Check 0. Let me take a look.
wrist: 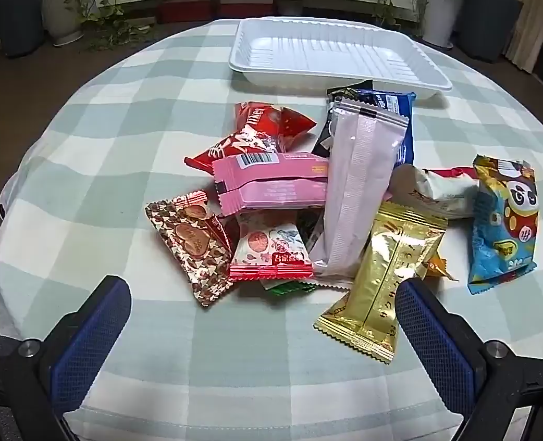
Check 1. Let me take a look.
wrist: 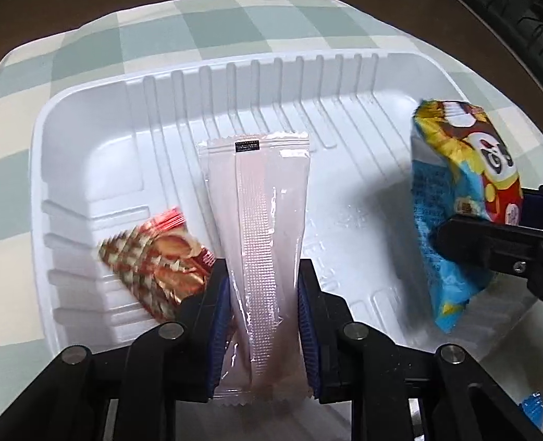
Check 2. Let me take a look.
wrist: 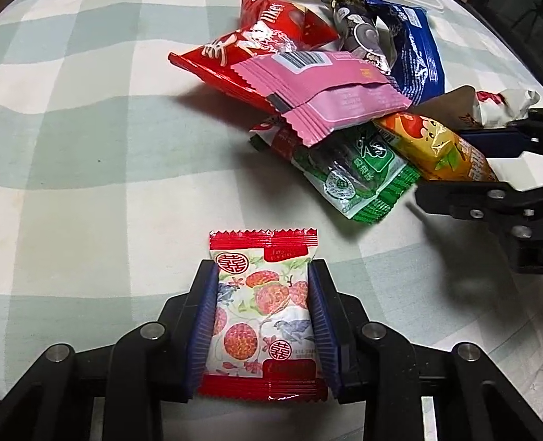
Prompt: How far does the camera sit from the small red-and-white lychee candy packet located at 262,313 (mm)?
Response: Somewhere near 110 millimetres.

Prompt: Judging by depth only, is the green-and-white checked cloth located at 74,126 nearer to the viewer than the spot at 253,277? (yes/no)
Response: no

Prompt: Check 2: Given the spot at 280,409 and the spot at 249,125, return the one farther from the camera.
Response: The spot at 249,125 is deeper.

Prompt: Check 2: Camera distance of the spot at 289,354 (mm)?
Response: The camera is 105 millimetres from the spot at 289,354.

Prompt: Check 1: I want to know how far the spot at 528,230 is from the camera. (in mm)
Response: Its depth is about 94 millimetres.

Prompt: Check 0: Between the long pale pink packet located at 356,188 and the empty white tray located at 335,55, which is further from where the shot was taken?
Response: Probably the empty white tray.

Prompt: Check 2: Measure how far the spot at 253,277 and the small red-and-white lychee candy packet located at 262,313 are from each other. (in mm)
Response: 15 millimetres or so.

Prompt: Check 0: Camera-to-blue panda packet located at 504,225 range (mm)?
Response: It's about 183 millimetres away.

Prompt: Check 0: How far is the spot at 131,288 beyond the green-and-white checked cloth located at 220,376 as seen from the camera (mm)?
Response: It's 28 millimetres deeper.

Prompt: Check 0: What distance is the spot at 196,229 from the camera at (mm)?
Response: I'd say 202 millimetres.

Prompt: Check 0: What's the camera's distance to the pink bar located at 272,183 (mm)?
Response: Estimated at 177 millimetres.

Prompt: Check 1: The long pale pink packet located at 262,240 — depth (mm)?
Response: Looks like 118 millimetres.

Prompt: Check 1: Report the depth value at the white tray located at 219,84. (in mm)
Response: Estimated at 157 millimetres.

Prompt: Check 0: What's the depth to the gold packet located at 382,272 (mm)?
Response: It's about 177 millimetres away.

